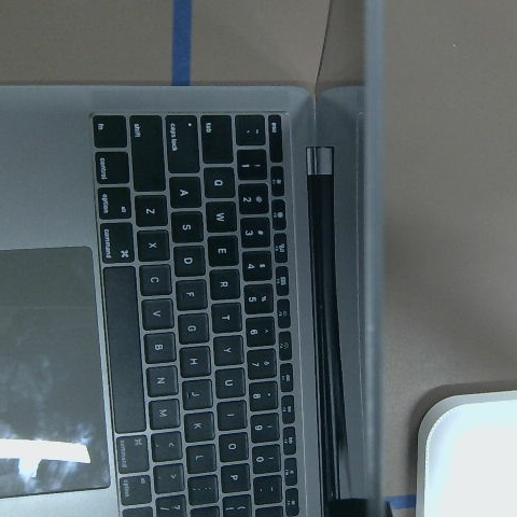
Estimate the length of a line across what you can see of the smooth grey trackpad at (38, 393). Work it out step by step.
Actual size ≈ 14.1 cm
Edge pixels: (30, 250), (44, 492)
Size in the image = sqrt((44 - 30)^2 + (492 - 250)^2) = 242 px
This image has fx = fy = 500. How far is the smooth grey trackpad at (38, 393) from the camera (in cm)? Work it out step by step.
Distance = focal length * actual size / size in the image = 500 * 14.1 / 242 = 29.1 cm
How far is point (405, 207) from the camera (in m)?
0.312
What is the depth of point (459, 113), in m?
0.311
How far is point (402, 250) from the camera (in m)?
0.316
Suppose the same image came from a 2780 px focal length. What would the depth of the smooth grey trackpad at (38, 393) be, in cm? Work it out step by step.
Distance = focal length * actual size / size in the image = 2780 * 14.1 / 242 = 162.0 cm
